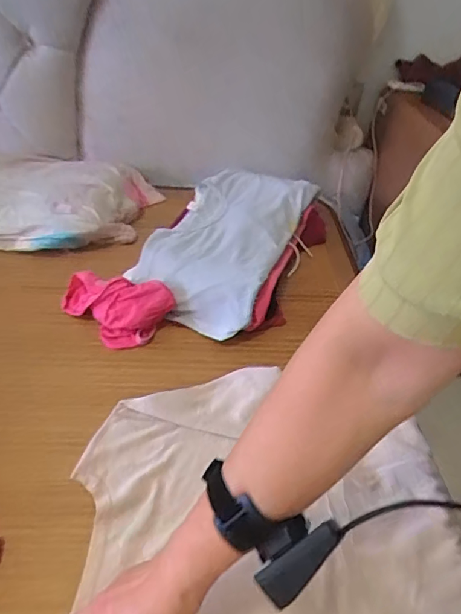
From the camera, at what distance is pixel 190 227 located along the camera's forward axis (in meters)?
0.904

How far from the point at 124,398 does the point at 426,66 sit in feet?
3.886

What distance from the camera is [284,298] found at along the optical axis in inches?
34.78

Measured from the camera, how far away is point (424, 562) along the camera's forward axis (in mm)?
510

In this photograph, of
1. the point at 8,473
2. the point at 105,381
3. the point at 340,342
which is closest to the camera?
the point at 340,342

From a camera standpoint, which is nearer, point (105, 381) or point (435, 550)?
point (435, 550)

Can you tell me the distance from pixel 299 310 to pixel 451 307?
0.602m

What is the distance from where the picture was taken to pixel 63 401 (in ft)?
2.174

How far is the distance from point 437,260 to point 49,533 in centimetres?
50.3

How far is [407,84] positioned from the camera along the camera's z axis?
1.253 meters

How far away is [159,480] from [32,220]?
57.8 centimetres

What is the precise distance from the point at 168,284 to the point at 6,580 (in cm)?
44.3

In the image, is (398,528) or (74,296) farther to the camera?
(74,296)

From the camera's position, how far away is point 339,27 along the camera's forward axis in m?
1.031

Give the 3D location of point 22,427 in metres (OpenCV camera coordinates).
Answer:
(-0.276, 0.160, 0.627)

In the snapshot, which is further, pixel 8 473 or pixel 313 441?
pixel 8 473

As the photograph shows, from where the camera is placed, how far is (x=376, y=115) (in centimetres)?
122.9

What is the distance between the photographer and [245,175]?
3.592 feet

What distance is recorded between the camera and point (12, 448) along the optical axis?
1.980 feet

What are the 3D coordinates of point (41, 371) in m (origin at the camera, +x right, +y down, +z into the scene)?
(-0.280, 0.096, 0.700)

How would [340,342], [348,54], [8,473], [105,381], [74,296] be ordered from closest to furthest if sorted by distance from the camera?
[340,342], [8,473], [105,381], [74,296], [348,54]

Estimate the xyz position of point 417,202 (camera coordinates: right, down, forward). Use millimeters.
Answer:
(101, -57, 254)
